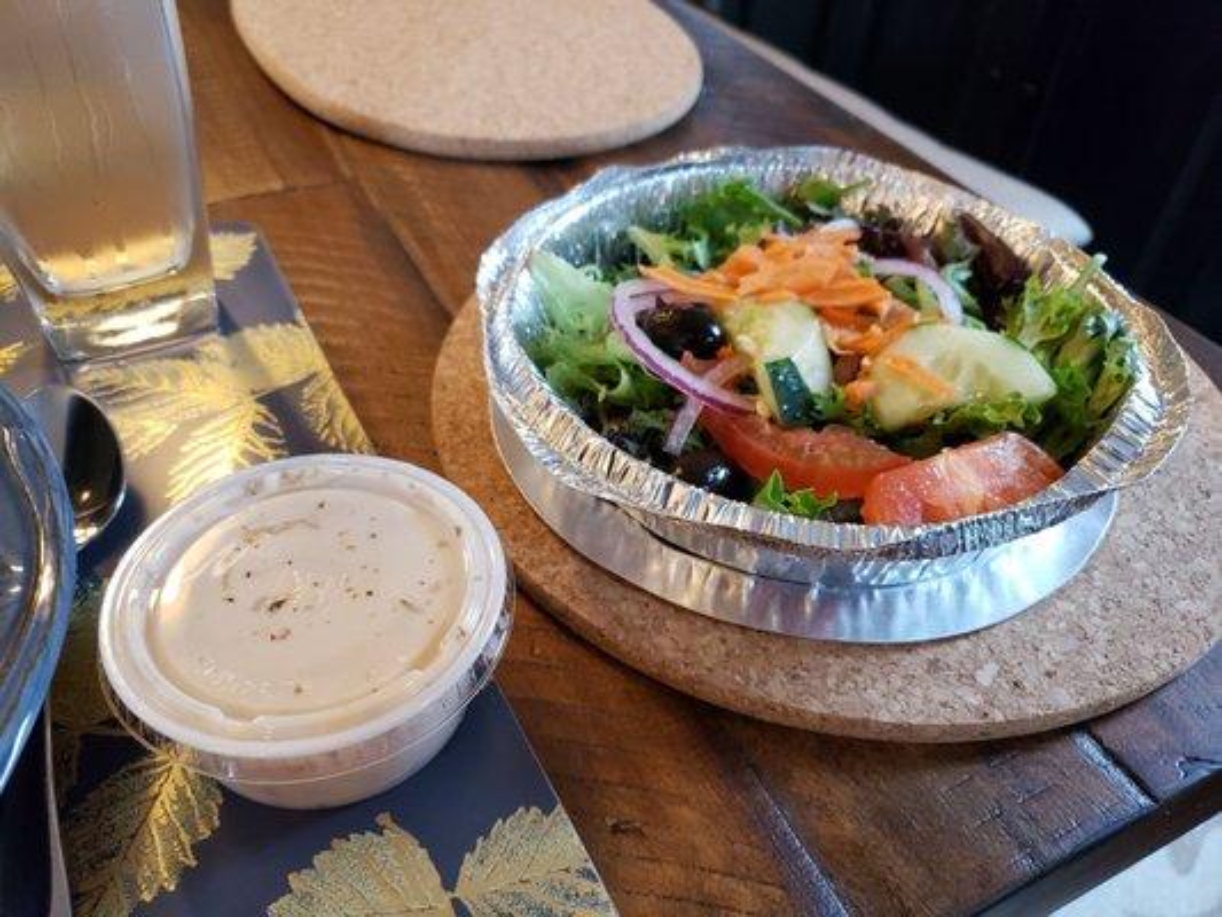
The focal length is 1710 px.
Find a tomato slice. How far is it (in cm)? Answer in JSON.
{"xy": [801, 452], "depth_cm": 42.1}
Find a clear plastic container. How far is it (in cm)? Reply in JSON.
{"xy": [347, 720], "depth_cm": 33.1}
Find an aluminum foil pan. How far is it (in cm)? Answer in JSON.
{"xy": [753, 526], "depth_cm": 38.2}
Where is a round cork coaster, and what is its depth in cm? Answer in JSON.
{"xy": [895, 684], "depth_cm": 38.4}
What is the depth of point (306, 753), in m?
0.33
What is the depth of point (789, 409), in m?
0.43
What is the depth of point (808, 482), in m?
0.42
